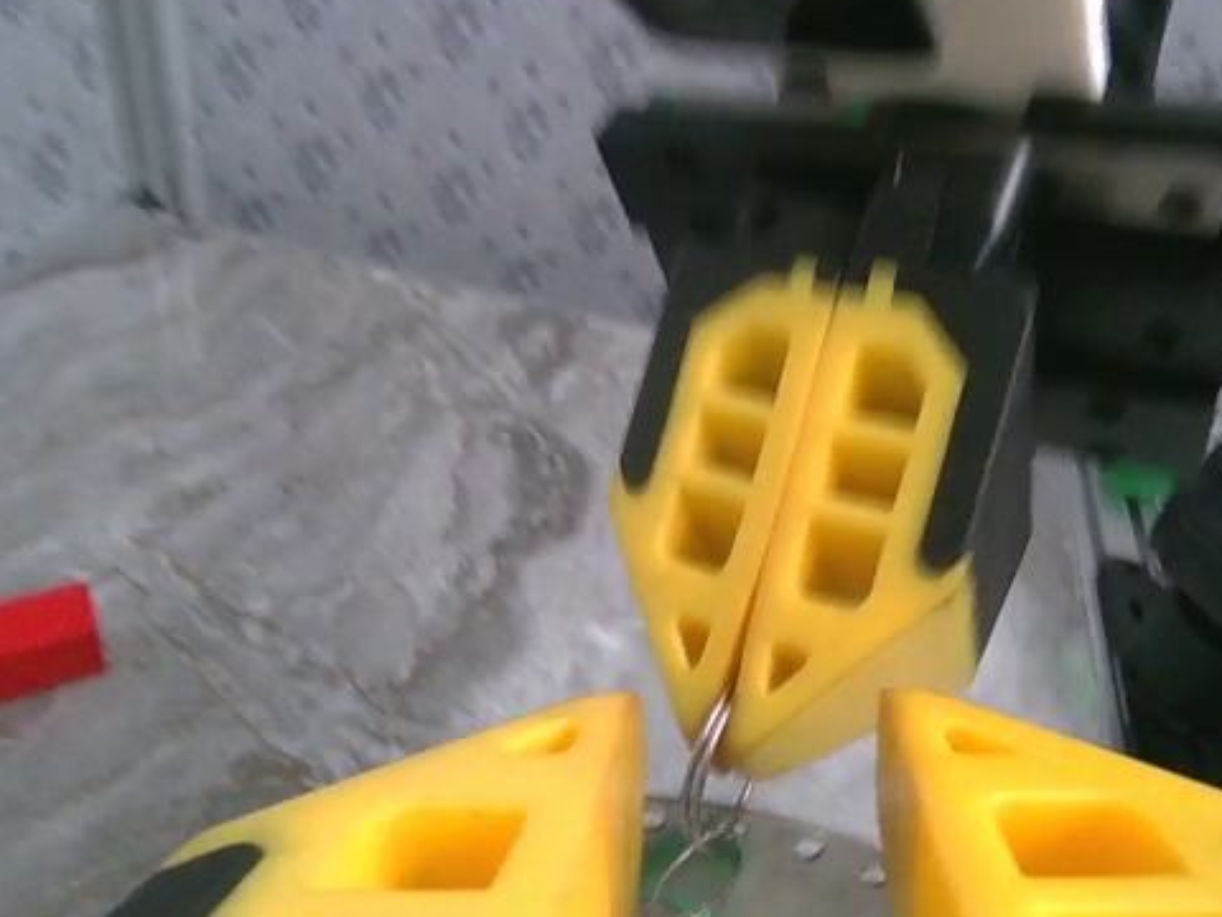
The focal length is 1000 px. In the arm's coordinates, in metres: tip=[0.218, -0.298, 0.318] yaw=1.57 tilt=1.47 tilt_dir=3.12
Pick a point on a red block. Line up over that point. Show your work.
Red block: at (26, 645)
Spot straight below the gripper: below the picture
Gap right in the picture ≈ -0.257 m
Gap up in the picture ≈ 0.218 m
Picture right, in the arm's axes = (cos(yaw), sin(yaw)) = (cos(1.57), sin(1.57)) = (0.001, 1.000)
Picture up, in the arm's axes = (-sin(yaw), cos(yaw)) = (-1.000, 0.001)
Move = gap right * picture right + gap up * picture up = -0.257 * (0.001, 1.000) + 0.218 * (-1.000, 0.001) = (-0.218, -0.257) m
New position = tip + move = (0.218, -0.298) + (-0.218, -0.257) = (0.000, -0.555) m
Length of the move = sqrt((-0.218)^2 + (-0.257)^2) = 0.337 m
Lined up before moving (within 0.02 m)? 0.337 >= 0.02, so no
